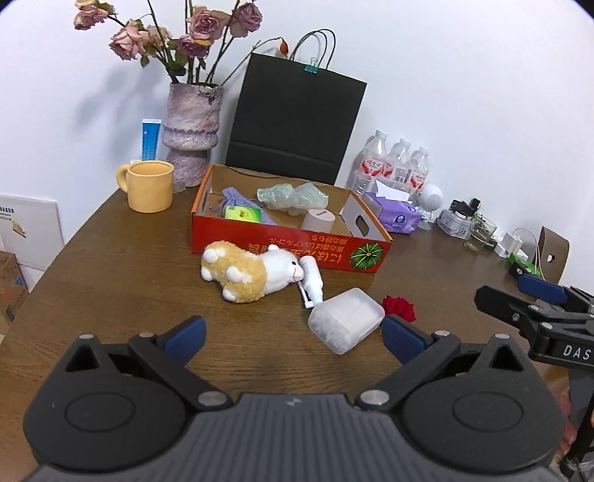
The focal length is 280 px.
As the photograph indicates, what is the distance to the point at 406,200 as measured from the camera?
2.276 ft

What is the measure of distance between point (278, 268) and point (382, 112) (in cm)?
54.9

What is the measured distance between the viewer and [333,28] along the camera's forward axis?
1.688 feet

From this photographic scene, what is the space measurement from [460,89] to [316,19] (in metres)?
0.46

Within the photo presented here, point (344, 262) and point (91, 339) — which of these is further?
point (344, 262)

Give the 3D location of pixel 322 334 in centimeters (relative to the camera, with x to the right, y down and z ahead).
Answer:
(3.4, 10.5, 33.2)

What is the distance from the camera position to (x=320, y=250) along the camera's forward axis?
0.44 m

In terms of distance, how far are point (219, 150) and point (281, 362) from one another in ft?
1.83

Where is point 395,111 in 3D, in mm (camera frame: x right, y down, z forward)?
(272, -374, 651)

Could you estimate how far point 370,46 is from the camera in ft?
1.79

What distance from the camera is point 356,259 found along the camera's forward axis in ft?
1.53

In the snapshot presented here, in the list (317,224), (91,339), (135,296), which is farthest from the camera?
(317,224)

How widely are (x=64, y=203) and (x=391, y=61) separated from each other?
42.32 inches

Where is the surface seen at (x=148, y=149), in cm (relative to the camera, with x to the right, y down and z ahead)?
(-33.9, -23.3, 55.0)

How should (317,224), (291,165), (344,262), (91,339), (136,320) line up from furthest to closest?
(291,165), (317,224), (344,262), (136,320), (91,339)

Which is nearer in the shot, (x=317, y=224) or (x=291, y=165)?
(x=317, y=224)

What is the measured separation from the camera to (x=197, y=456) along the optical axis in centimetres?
3.9

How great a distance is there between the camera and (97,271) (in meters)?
0.32

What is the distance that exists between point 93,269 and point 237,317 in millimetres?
224

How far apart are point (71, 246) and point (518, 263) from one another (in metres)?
1.14

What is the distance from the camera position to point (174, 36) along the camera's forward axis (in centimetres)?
46.9

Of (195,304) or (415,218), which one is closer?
(195,304)

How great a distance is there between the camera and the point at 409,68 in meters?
0.58
